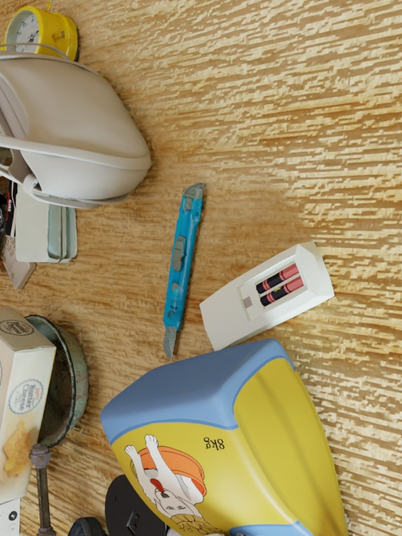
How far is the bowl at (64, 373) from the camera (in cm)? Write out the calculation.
Edge pixels: (38, 314), (51, 448)
Real size ≈ 16.0 cm
Size in pixels = √((51 - 38)² + (448 - 314)²) = 135 px
Focal length ≈ 680 px
Depth = focal length × real size / size in pixels = 680 × 16.0 / 135 = 80.6 cm
